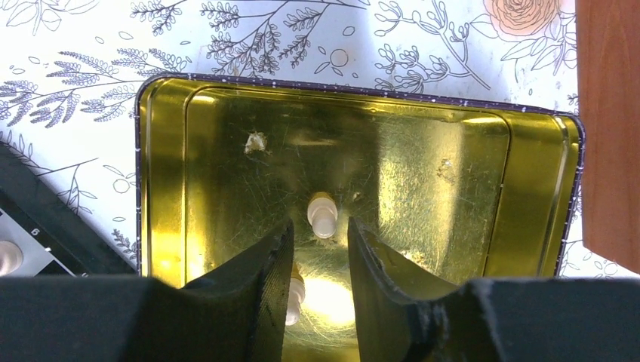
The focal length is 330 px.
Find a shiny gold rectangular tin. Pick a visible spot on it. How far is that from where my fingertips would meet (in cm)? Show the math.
Where the fingertips would meet: at (321, 225), depth ≈ 14.9 cm
Shiny gold rectangular tin: at (452, 170), depth ≈ 17.5 cm
Ahead = object depth − fingertip depth = 17.5 − 14.9 = 2.6 cm
Right of the fingertips ≈ 7.0 cm
Down from the fingertips ≈ -2.6 cm
Distance = √(ahead² + right² + down²) = √(2.6² + 7.0² + (-2.6)²) = 7.9 cm
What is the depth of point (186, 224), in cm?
17.6
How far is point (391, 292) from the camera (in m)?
0.065
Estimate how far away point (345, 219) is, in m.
0.179
